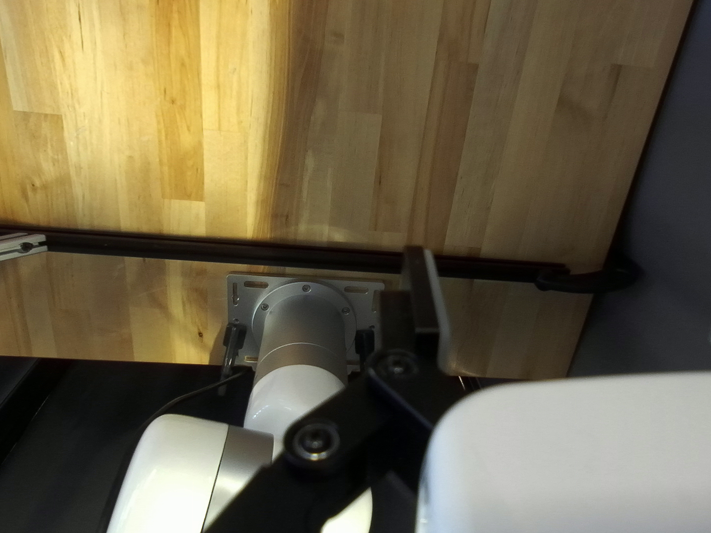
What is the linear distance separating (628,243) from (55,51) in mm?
642

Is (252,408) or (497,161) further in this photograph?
(497,161)

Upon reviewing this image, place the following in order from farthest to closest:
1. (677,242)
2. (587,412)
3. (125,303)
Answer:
(125,303)
(677,242)
(587,412)

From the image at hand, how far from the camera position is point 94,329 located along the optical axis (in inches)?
24.95

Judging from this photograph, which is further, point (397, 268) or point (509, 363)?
point (509, 363)

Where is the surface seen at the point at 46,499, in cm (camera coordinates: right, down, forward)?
(-46.2, 34.8, 77.5)

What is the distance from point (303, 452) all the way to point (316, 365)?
1.295ft

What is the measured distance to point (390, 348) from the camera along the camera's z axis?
10.8 cm

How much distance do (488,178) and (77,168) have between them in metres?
0.443

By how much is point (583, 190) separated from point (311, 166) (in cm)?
31.2

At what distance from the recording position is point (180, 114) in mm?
535

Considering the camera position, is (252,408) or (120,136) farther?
(120,136)

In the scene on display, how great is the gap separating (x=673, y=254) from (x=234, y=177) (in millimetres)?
468

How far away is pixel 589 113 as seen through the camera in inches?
22.20

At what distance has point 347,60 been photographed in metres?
0.525

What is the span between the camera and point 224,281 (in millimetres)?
615

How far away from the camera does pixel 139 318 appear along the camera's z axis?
0.630m

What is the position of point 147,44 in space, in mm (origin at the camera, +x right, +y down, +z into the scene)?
(-200, -215, 507)

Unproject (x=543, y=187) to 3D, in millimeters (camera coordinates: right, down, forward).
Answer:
(214, -90, 595)

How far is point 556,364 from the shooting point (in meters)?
0.700

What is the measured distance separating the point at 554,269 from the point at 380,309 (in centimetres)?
54.9

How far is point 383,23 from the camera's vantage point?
1.683 ft

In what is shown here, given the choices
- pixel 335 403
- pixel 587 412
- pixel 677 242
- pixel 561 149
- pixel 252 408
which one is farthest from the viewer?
pixel 561 149
